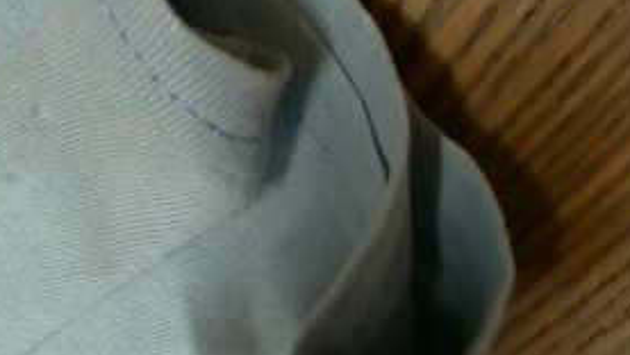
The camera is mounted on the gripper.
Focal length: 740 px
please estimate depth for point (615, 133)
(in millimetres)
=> 89
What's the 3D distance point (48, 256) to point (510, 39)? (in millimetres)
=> 79
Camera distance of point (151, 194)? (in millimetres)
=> 105
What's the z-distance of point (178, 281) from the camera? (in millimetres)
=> 113
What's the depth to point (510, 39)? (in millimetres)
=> 88
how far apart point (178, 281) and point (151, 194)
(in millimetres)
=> 16
